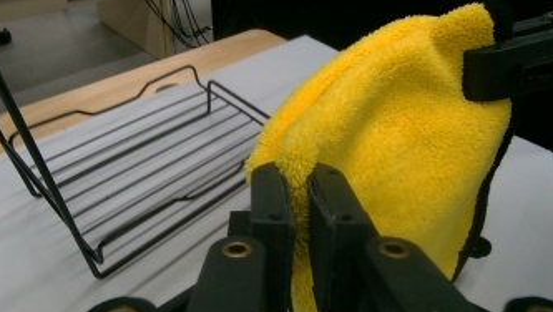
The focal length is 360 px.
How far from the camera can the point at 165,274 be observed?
0.859 feet

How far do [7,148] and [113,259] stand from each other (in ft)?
0.373

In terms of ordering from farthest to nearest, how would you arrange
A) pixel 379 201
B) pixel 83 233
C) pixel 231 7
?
pixel 231 7 > pixel 83 233 > pixel 379 201

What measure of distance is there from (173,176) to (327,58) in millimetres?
328

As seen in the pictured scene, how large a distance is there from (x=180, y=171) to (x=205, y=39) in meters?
1.705

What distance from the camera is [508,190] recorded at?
378 millimetres

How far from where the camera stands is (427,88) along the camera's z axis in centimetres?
14.8

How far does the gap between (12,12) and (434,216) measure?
1.472 meters

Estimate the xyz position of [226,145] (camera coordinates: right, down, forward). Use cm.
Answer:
(-5.3, -1.1, 38.0)

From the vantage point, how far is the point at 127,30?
182.6cm

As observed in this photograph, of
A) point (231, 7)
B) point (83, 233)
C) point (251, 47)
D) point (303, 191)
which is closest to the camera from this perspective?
point (303, 191)

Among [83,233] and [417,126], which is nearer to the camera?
[417,126]

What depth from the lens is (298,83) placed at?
0.493m

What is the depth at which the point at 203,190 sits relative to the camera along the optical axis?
1.081 ft

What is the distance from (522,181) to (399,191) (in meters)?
0.320

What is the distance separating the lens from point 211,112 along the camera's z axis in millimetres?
422

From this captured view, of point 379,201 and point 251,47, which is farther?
point 251,47

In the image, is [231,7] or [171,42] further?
[171,42]

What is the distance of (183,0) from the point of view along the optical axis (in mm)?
1783

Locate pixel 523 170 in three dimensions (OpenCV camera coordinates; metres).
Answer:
(0.270, 0.016, 0.406)

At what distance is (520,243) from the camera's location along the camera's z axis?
32.6 centimetres

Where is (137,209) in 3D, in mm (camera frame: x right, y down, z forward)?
(-120, 47, 303)

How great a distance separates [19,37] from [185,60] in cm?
169.5
